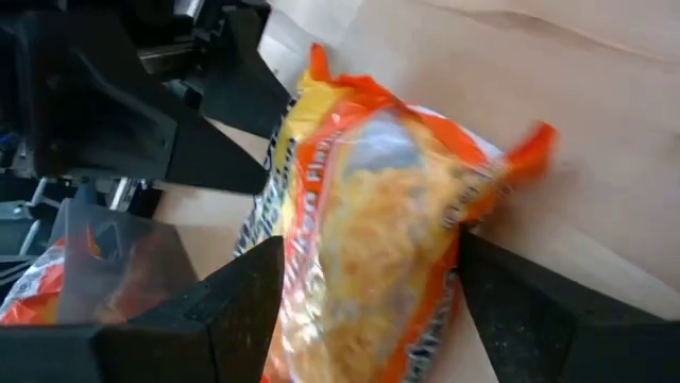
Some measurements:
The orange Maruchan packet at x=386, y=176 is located 2.5 centimetres from the end effector's fingertips.
